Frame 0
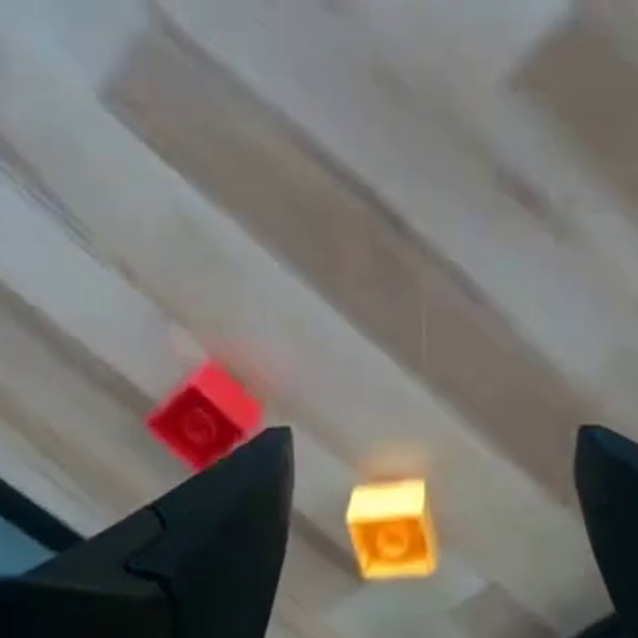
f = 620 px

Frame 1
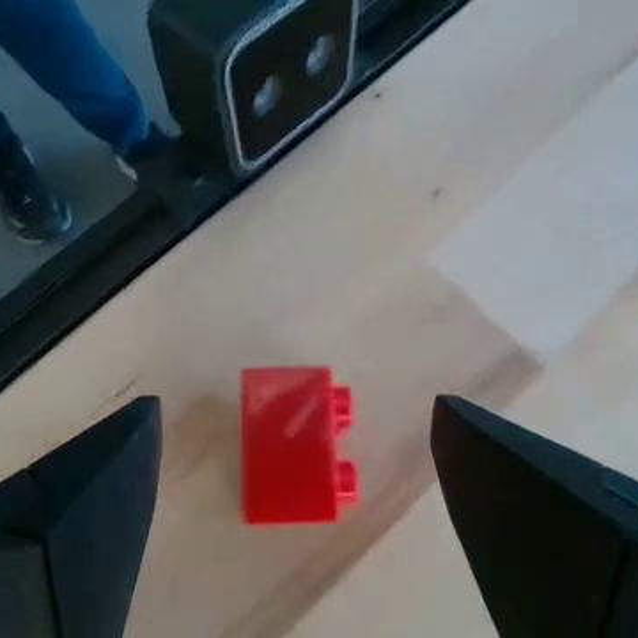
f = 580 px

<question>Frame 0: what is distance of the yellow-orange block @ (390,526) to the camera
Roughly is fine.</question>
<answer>Approx. 10in</answer>
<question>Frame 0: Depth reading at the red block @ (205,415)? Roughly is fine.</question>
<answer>Approx. 10in</answer>
